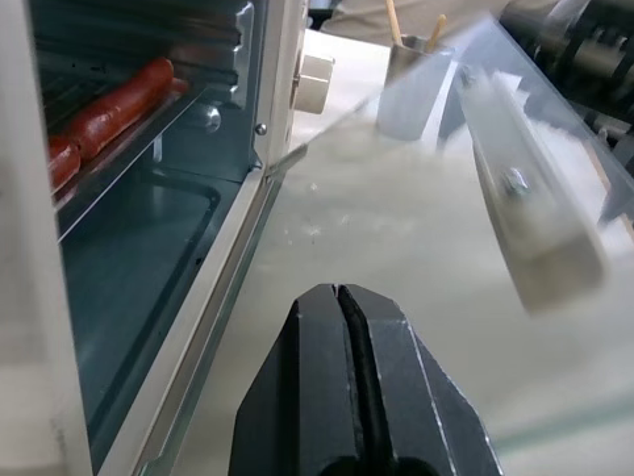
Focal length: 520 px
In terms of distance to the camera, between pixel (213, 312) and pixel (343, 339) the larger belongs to pixel (213, 312).
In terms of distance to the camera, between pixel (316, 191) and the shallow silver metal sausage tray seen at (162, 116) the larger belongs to pixel (316, 191).
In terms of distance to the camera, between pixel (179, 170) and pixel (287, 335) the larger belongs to pixel (179, 170).
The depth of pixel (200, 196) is 34.4 cm.
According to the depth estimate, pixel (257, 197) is 33.8 cm from the camera.
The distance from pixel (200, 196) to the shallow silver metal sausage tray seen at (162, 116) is 8.9 cm.
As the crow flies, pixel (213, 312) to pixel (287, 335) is 16.2 cm.
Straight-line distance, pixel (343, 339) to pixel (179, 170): 29.5 cm.
